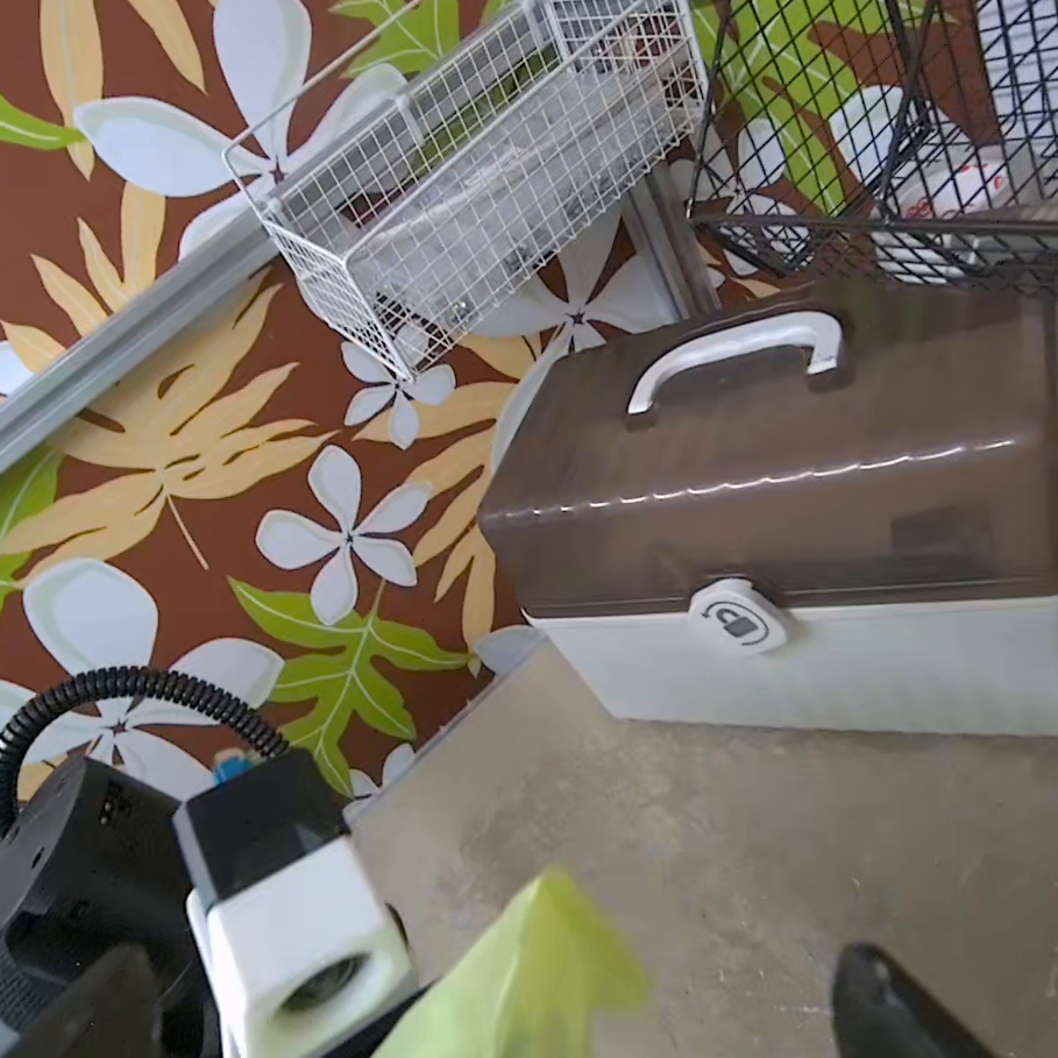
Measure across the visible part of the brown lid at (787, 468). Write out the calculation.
Actual span: about 17.5 cm
Edges: (780, 300), (793, 606)
Span in pixels = sqrt((793 - 780)^2 + (606 - 300)^2) = 306 px
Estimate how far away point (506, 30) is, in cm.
56.4
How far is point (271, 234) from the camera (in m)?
0.531
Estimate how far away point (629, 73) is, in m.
0.486
